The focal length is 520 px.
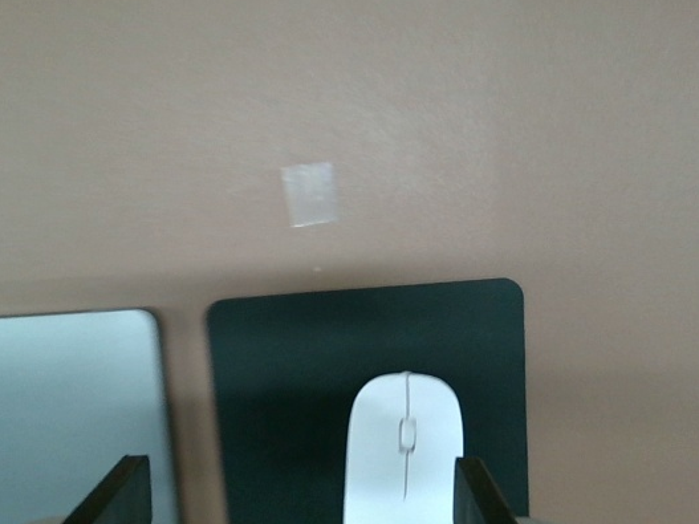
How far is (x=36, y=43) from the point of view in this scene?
0.25 meters

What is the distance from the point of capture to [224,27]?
0.25 meters

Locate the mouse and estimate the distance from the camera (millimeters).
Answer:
[402, 476], 260 millimeters

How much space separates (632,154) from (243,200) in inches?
7.69

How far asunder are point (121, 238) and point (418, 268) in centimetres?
15.0

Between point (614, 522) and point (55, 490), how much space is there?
0.30 metres

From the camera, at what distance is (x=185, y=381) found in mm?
262

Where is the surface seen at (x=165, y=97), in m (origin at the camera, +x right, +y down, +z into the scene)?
(-0.090, -0.080, 0.250)

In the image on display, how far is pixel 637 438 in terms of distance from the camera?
27.2 centimetres

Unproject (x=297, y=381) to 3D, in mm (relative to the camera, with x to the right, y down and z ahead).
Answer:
(-27, 62, 263)

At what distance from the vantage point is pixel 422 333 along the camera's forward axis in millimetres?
263

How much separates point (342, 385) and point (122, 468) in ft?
0.46

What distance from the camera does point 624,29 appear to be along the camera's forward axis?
255 millimetres

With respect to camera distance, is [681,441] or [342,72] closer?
[342,72]

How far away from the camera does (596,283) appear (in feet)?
0.87

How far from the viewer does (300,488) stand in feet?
0.88
